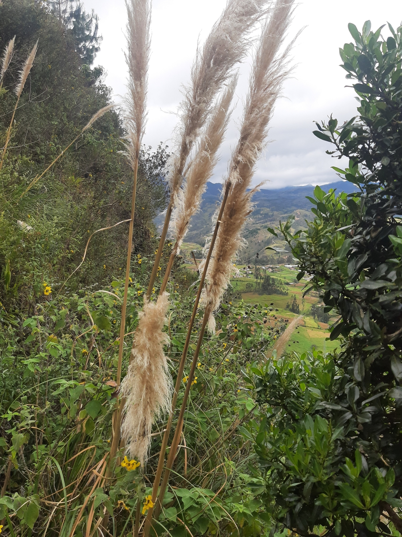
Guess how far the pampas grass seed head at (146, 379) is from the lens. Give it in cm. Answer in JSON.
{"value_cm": 117.6}
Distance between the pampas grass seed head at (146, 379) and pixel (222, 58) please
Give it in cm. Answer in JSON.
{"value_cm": 112.1}
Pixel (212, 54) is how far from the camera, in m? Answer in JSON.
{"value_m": 1.311}
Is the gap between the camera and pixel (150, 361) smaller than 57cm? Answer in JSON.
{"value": false}
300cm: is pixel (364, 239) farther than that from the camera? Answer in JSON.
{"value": false}
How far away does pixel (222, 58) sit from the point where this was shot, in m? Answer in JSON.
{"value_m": 1.315}
